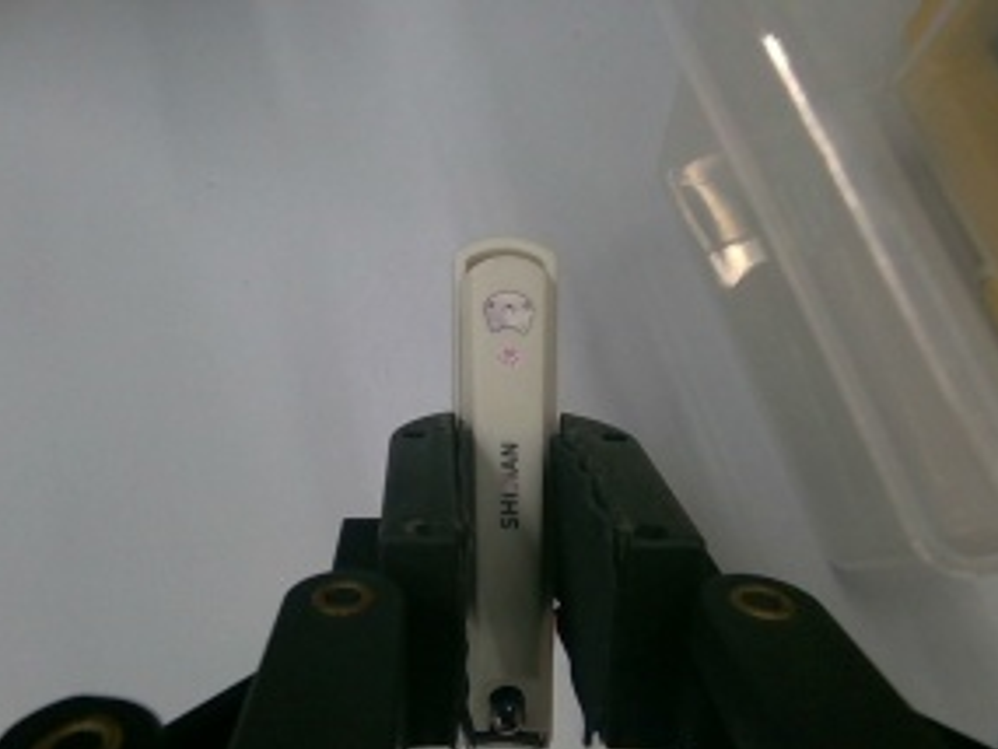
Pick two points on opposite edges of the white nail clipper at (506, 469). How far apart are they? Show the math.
Physical size ≈ 6.0 cm
Edges: (506, 239), (506, 743)
Size in the image = 743 − 239 = 504 px
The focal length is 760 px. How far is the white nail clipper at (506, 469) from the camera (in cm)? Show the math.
Depth = focal length × physical size / size in the image = 760 × 6.0 / 504 = 9.0 cm
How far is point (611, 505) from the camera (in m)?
0.08
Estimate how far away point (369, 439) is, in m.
0.21
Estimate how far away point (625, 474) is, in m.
0.08
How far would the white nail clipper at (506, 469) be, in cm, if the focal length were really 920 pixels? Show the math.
Depth = focal length × physical size / size in the image = 920 × 6.0 / 504 = 11.0 cm
